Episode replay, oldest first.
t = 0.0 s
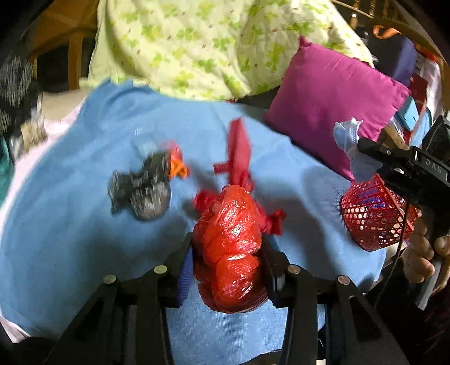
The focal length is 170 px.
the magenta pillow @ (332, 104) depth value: 34.4 centimetres.
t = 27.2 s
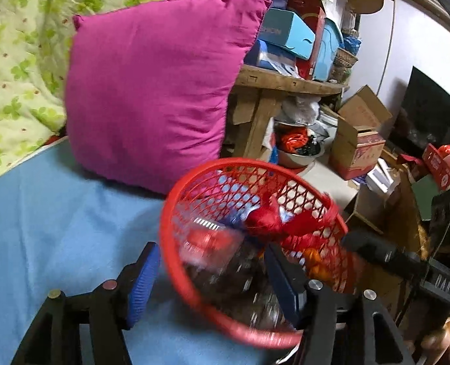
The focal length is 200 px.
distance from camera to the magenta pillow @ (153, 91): 23.5 centimetres.
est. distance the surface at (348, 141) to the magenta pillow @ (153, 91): 142.9 centimetres.
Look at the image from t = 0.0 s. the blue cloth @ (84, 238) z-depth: 17.4 centimetres.
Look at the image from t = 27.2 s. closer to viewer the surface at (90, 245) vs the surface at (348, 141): The surface at (90, 245).
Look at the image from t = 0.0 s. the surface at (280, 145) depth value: 43.9 centimetres.
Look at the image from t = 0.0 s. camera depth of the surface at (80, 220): 18.8 centimetres.
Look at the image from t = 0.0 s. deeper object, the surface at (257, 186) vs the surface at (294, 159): The surface at (294, 159).
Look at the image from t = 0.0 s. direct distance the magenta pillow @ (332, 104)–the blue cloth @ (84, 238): 58.6 centimetres.
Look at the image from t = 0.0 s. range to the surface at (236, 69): 74.7 centimetres.
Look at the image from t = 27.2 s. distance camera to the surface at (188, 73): 22.5 centimetres.
